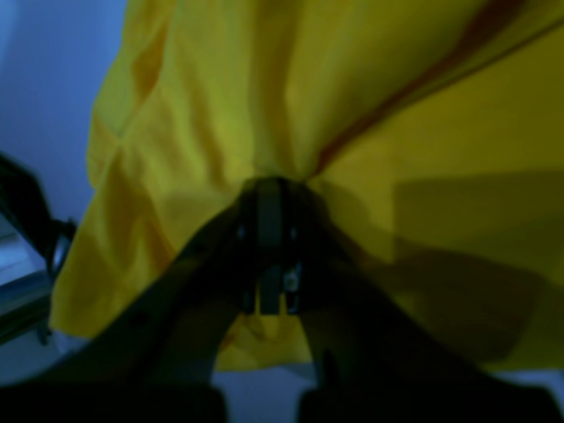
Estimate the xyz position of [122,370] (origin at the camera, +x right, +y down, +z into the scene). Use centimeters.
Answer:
(-2.7, 2.7, 5.2)

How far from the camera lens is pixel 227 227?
9.3cm

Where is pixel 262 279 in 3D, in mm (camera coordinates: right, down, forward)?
(-6, 21, 99)

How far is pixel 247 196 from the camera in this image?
0.105 meters

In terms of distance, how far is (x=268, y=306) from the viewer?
10.2 centimetres

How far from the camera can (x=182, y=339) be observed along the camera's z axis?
6.7 centimetres

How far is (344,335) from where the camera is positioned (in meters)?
0.071

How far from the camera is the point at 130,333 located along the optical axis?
0.059m

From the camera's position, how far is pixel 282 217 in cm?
9.8

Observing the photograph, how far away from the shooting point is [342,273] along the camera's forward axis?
0.077m

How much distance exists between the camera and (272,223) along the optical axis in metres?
0.096
